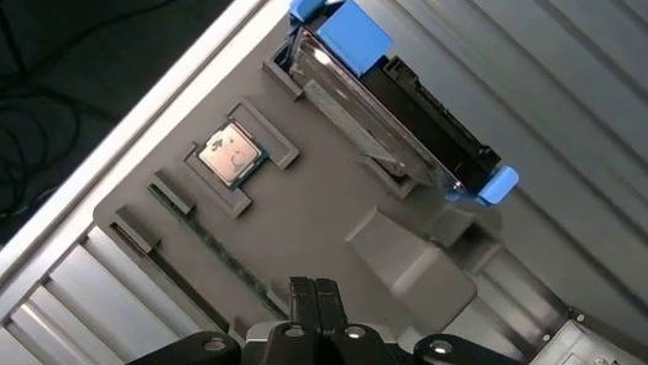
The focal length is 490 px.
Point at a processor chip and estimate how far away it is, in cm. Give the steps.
Location: (230, 155)
Opposite edges: (212, 136), (249, 172)
Apparent span = √((249 − 212)² + (172 − 136)²) = 52 px
Real span ≈ 3.5 cm
Depth = focal length × real span / apparent span = 490 × 3.5 / 52 = 33.0 cm
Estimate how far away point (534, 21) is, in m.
0.36
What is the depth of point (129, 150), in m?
0.36
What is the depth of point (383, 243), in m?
0.28
